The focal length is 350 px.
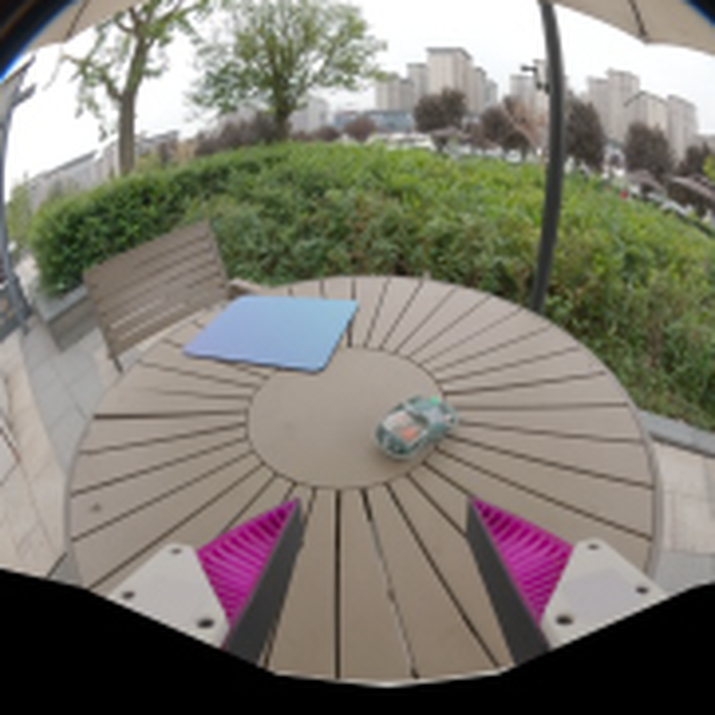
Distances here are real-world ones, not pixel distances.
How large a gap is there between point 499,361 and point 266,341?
45.2 cm

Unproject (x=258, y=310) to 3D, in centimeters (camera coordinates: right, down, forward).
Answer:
(-23.7, -11.4, 80.1)

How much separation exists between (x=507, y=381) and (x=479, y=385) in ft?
0.173

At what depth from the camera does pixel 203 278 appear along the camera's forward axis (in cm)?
123.4

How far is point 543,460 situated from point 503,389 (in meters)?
0.155

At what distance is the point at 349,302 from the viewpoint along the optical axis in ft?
2.631

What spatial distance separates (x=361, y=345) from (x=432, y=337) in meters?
0.141

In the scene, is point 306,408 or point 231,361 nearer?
point 306,408

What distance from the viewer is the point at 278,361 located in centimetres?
62.2

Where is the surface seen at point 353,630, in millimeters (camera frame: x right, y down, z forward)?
(-11, 262, 257)

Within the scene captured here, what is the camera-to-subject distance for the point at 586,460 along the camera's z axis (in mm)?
397

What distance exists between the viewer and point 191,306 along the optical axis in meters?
1.207

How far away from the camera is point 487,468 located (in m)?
0.412

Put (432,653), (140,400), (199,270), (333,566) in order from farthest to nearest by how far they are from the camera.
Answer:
1. (199,270)
2. (140,400)
3. (333,566)
4. (432,653)

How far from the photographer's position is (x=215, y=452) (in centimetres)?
45.9

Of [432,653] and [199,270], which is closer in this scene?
[432,653]

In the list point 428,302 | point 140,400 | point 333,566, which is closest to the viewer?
point 333,566

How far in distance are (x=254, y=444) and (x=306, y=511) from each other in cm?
13.9

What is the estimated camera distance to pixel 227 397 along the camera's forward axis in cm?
55.9

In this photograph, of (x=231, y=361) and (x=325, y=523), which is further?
(x=231, y=361)

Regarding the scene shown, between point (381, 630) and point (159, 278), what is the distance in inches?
50.26

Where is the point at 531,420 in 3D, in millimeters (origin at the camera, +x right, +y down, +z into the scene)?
(263, 95, 474)

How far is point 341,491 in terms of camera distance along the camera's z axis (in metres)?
0.400
